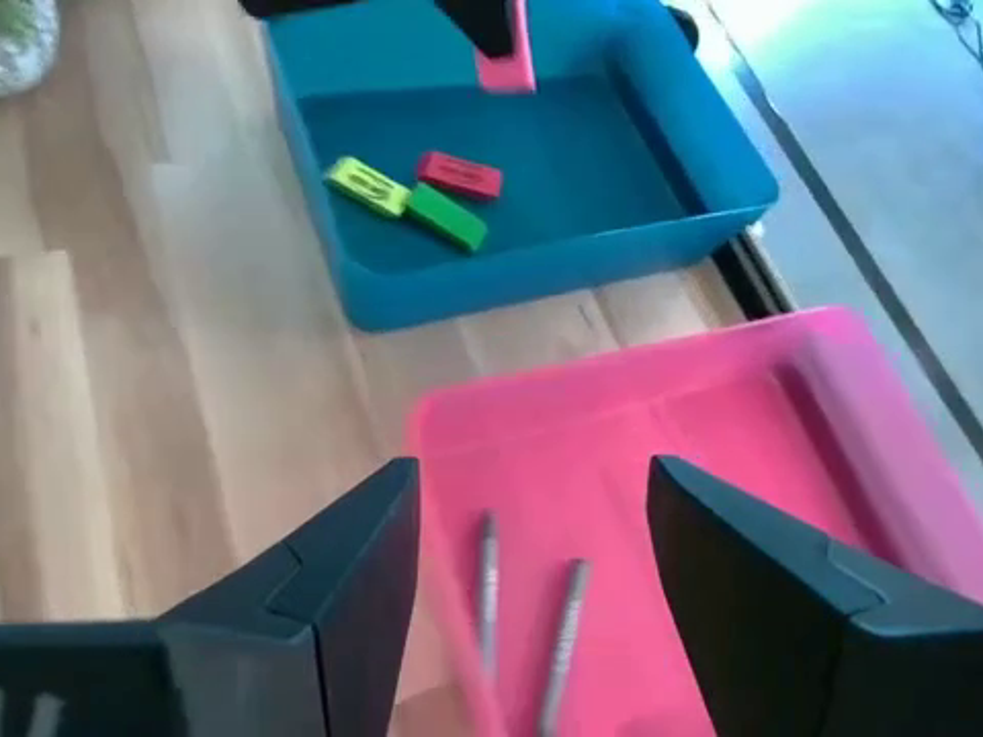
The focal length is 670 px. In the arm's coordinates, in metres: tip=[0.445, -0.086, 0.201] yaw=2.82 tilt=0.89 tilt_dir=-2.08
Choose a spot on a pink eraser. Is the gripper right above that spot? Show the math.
Pink eraser: pixel (451, 172)
Going straight down, the gripper lands at: (393, 639)
Error right in the image: about 0.014 m
Error up in the image: about 0.259 m
Image right, in the arm's axes = (cos(yaw), sin(yaw)) = (cos(2.82), sin(2.82)) = (-0.949, 0.316)
Image up, in the arm's axes = (-sin(yaw), cos(yaw)) = (-0.316, -0.949)
Move = error right * image right + error up * image up = 0.014 * (-0.949, 0.316) + 0.259 * (-0.316, -0.949) = (-0.095, -0.241) m
Target = tip + move = (0.445, -0.086) + (-0.095, -0.241) = (0.350, -0.327) m
Distance to move = sqrt((-0.095)^2 + (-0.241)^2) = 0.259 m
Lined up (within 0.02 m)? 0.259 >= 0.02, so no
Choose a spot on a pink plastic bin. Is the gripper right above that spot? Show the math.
Pink plastic bin: pixel (768, 400)
Going straight down, the gripper lands at: (393, 639)
Error right in the image: about 0.215 m
Error up in the image: about 0.141 m
Image right, in the arm's axes = (cos(yaw), sin(yaw)) = (cos(2.82), sin(2.82)) = (-0.949, 0.316)
Image up, in the arm's axes = (-sin(yaw), cos(yaw)) = (-0.316, -0.949)
Move = error right * image right + error up * image up = 0.215 * (-0.949, 0.316) + 0.141 * (-0.316, -0.949) = (-0.249, -0.066) m
Target = tip + move = (0.445, -0.086) + (-0.249, -0.066) = (0.196, -0.152) m
Distance to move = sqrt((-0.249)^2 + (-0.066)^2) = 0.258 m
Lined up (within 0.02 m)? 0.258 >= 0.02, so no
